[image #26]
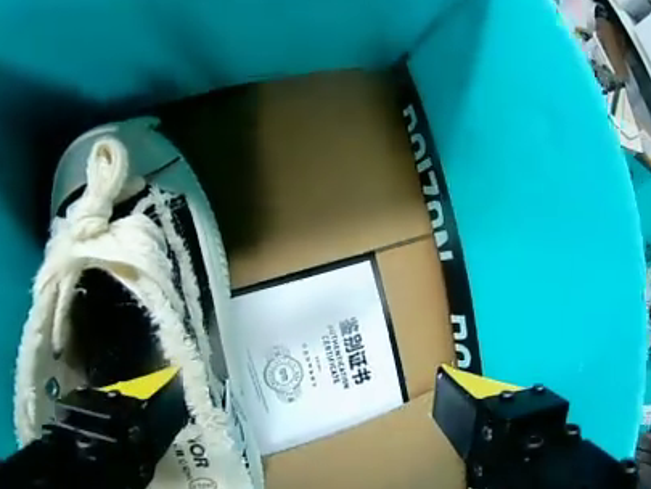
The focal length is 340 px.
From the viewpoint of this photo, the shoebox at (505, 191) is 16.7 cm away.
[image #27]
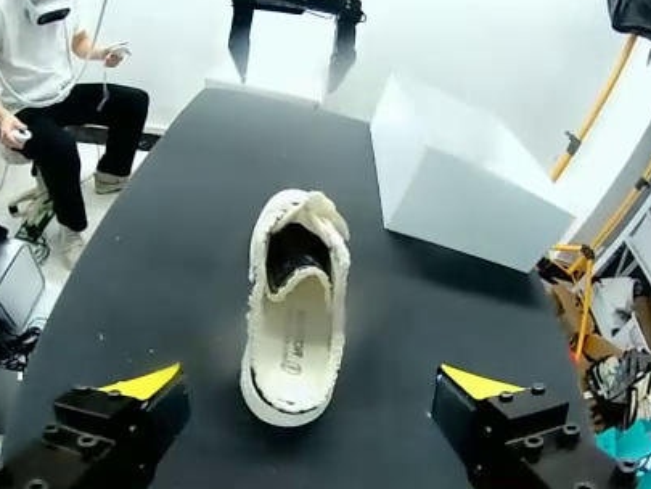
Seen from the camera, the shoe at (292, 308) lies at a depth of 31.4 cm.
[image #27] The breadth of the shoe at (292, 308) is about 7.7 cm.
